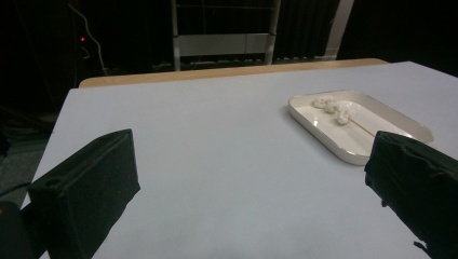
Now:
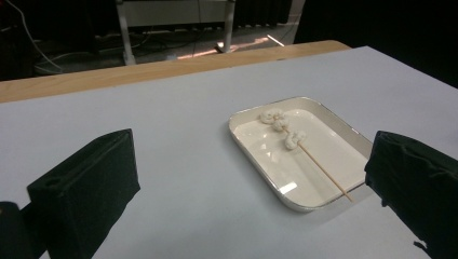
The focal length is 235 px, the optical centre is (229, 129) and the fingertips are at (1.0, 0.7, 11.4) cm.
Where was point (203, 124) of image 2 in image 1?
[265, 106]
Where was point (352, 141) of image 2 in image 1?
[401, 124]
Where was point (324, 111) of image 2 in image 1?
[371, 101]
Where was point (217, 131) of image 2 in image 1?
[276, 111]
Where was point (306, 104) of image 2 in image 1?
[354, 95]
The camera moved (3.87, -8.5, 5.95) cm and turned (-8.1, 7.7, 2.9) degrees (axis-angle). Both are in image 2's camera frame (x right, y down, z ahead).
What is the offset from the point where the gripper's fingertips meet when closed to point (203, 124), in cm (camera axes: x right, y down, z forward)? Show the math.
In image 1: (265, 106)
Lens distortion: small
Without the rotation = (265, 106) rotated by (8.1, -7.7, -2.9) degrees = (232, 71)
Shift in y = 71 − 124 = -53 px
Pixels from centre = 71 − 129 = -58 px
Depth = (focal length × move down − pixels from centre × move ahead) / shift = (235 × (-8.5) − (-58) × 5.95) / (-53) = (-1997.5 − (-345.1)) / (-53) = -1652.4 / (-53) = 31.2 cm
Right of the camera = (x − centre x) × depth / focal length = (203 − 229) × 31.2 / 235 = -3.5 cm
Down from the camera = (y − centre y) × depth / focal length = (124 − 129) × 31.2 / 235 = -0.7 cm
Offset = (right, down, depth) − fingertips = (-3.5, -0.7, 31.2) − (1.0, 0.7, 11.4) = (-4.5, -1.4, 19.8) cm
Between the fingers? no
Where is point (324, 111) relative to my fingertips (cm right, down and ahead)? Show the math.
In image 1: (371, 101)
Lens distortion: small
Without the rotation = (371, 101) rotated by (8.1, -7.7, -2.9) degrees = (332, 63)
Shift in y = 63 − 111 = -48 px
Pixels from centre = 63 − 129 = -66 px
Depth = (focal length × move down − pixels from centre × move ahead) / shift = (235 × (-8.5) − (-66) × 5.95) / (-48) = (-1997.5 − (-392.7)) / (-48) = -1604.8 / (-48) = 33.4 cm
Right of the camera ≈ 13.7 cm
Down from the camera ≈ -2.6 cm
Offset = (right, down, depth) − fingertips = (13.7, -2.6, 33.4) − (1.0, 0.7, 11.4) = (12.7, -3.3, 22.0) cm
Between the fingers? no
